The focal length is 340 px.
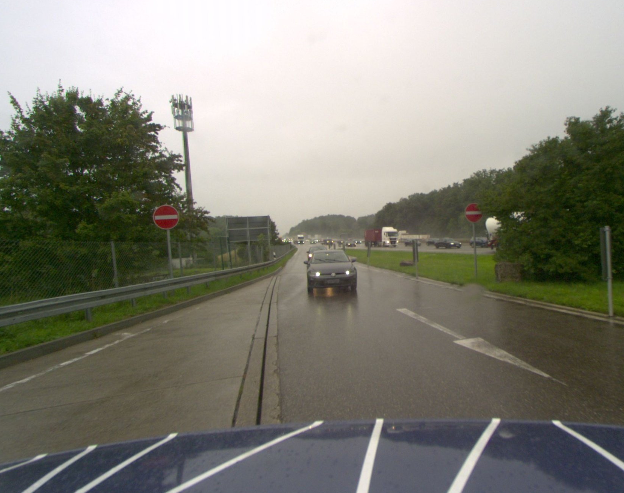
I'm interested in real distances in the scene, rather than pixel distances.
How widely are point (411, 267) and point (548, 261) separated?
8.78 m

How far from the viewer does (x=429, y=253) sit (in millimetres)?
33804

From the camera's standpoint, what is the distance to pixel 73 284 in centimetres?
1567

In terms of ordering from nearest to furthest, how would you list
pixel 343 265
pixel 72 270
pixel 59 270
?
1. pixel 343 265
2. pixel 59 270
3. pixel 72 270

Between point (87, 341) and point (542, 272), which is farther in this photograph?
point (542, 272)

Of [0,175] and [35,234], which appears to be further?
[0,175]

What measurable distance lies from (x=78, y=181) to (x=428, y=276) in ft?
50.5

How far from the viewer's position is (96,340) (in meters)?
7.52

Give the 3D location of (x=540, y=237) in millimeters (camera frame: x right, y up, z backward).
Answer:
(7537, 285, -10052)

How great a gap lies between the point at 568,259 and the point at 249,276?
576 inches

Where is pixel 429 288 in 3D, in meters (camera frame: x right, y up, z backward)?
(4.22, -1.51, -11.64)

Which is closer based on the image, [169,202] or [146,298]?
[146,298]

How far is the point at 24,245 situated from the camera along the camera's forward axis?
16195mm

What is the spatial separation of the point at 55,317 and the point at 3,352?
2.62ft

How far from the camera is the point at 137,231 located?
1573 centimetres

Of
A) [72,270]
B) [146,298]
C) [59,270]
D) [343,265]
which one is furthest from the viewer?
[72,270]

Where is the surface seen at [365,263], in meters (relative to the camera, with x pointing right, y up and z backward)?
(4.61, -1.42, -27.74)

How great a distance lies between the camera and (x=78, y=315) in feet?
24.9

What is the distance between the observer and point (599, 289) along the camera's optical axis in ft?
26.8

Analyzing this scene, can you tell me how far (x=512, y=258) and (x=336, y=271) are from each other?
6147mm

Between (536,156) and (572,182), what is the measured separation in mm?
1408

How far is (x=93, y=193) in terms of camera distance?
54.3ft

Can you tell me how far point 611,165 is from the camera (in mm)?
8162
